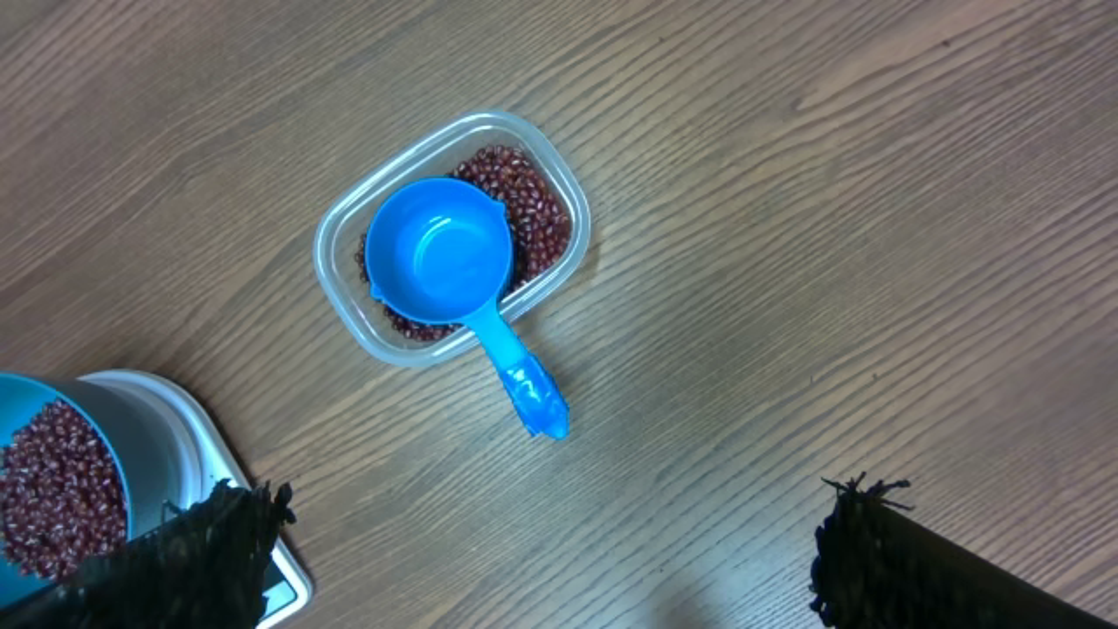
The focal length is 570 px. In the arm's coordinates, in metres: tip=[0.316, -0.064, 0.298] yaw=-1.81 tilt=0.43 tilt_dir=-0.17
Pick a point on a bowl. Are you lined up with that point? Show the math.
Bowl: pixel (479, 130)
Going straight down, the gripper lands at: (570, 362)
Offset right in the picture ≈ -0.056 m
Offset up in the picture ≈ 0.147 m
Picture right, in the arm's axes = (cos(yaw), sin(yaw)) = (cos(-1.81), sin(-1.81)) = (-0.237, -0.972)
Picture up, in the arm's axes = (-sin(yaw), cos(yaw)) = (0.972, -0.237)
Move = offset right × picture right + offset up × picture up = -0.056 × (-0.237, -0.972) + 0.147 × (0.972, -0.237) = (0.156, 0.020) m
New position = tip + move = (0.316, -0.064) + (0.156, 0.020) = (0.472, -0.044) m
Distance to move = √(0.156² + 0.020²) = 0.157 m
Lined up (within 0.02 m)? 0.157 ≥ 0.02, so no
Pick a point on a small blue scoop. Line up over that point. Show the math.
Small blue scoop: pixel (441, 238)
Going straight down, the gripper lands at: (570, 362)
Offset right in the picture ≈ -0.085 m
Offset up in the picture ≈ 0.084 m
Picture right, in the arm's axes = (cos(yaw), sin(yaw)) = (cos(-1.81), sin(-1.81)) = (-0.237, -0.972)
Picture up, in the arm's axes = (-sin(yaw), cos(yaw)) = (0.972, -0.237)
Move = offset right × picture right + offset up × picture up = -0.085 × (-0.237, -0.972) + 0.084 × (0.972, -0.237) = (0.102, 0.063) m
New position = tip + move = (0.316, -0.064) + (0.102, 0.063) = (0.418, -0.001) m
Distance to move = √(0.102² + 0.063²) = 0.120 m
Lined up before moving (within 0.02 m)? 0.120 ≥ 0.02, so no
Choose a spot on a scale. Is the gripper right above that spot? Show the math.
Scale: pixel (207, 462)
Going straight down, the gripper lands at: (570, 362)
Offset right in the picture ≈ -0.255 m
Offset up in the picture ≈ -0.072 m
Picture right, in the arm's axes = (cos(yaw), sin(yaw)) = (cos(-1.81), sin(-1.81)) = (-0.237, -0.972)
Picture up, in the arm's axes = (-sin(yaw), cos(yaw)) = (0.972, -0.237)
Move = offset right × picture right + offset up × picture up = -0.255 × (-0.237, -0.972) + (-0.072) × (0.972, -0.237) = (-0.010, 0.265) m
New position = tip + move = (0.316, -0.064) + (-0.010, 0.265) = (0.306, 0.201) m
Distance to move = √((-0.010)² + 0.265²) = 0.265 m
Lined up (within 0.02 m)? 0.265 ≥ 0.02, so no
